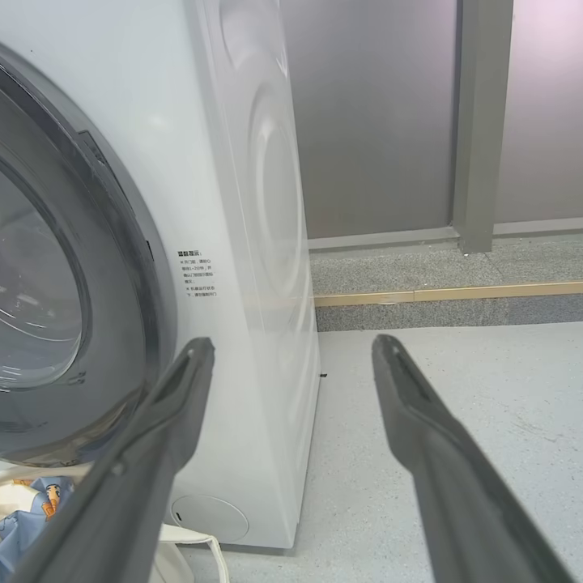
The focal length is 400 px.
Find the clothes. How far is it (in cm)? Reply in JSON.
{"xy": [19, 517], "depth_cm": 44.9}
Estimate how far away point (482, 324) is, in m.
1.11
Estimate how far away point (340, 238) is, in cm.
140.3
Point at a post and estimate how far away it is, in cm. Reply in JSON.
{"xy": [482, 121], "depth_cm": 111.3}
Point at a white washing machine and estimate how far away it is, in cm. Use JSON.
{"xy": [247, 202], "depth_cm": 43.3}
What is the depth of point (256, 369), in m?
0.45
